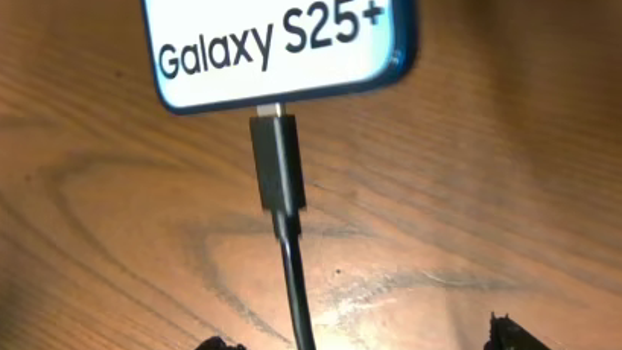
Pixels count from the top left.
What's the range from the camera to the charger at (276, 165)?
About 113 mm
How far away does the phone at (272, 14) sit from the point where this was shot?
About 102 mm
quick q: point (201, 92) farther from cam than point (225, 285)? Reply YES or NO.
NO
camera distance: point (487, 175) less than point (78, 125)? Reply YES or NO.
YES
